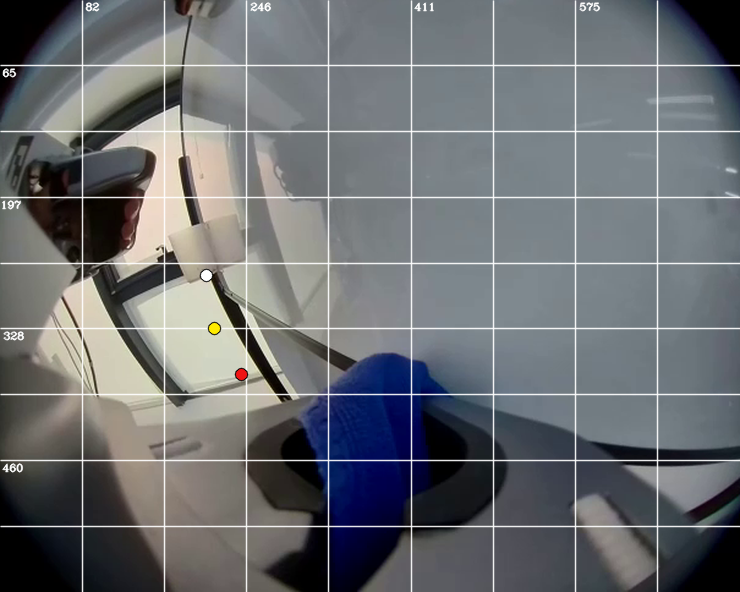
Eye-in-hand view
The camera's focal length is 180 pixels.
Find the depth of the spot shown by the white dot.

Maybe 29.4 cm.

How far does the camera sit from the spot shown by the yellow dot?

About 84.0 cm.

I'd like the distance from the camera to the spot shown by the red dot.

Maybe 100.9 cm.

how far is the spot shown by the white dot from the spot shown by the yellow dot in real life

It's about 79.0 cm.

